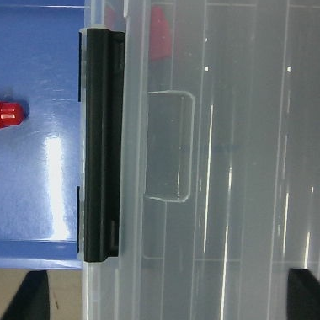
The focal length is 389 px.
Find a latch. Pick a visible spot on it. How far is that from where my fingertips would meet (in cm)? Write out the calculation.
Where the fingertips would meet: pixel (170, 273), depth ~ 16.0 cm
Latch: pixel (101, 143), depth ~ 29.8 cm
Forward = object depth - fingertip depth = 29.8 - 16.0 = 13.8 cm
Right of the fingertips ~ -4.3 cm
Down from the fingertips ~ -4.9 cm
Total distance = sqrt(forward**2 + right**2 + down**2) = sqrt(13.8**2 + (-4.3)**2 + (-4.9)**2) = 15.3 cm
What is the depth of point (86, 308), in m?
0.314
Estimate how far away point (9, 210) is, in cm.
48.0
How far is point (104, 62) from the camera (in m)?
0.293
